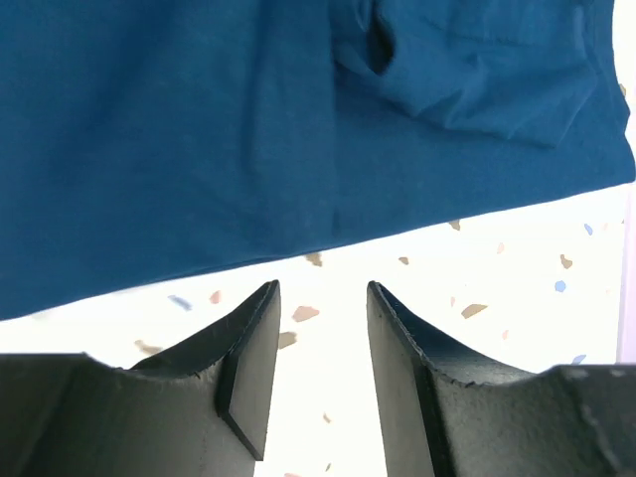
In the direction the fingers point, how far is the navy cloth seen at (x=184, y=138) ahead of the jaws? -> roughly 0.090m
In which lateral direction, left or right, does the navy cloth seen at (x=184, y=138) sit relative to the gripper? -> left
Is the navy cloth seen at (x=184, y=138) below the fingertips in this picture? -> no
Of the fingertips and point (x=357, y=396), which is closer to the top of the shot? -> the fingertips
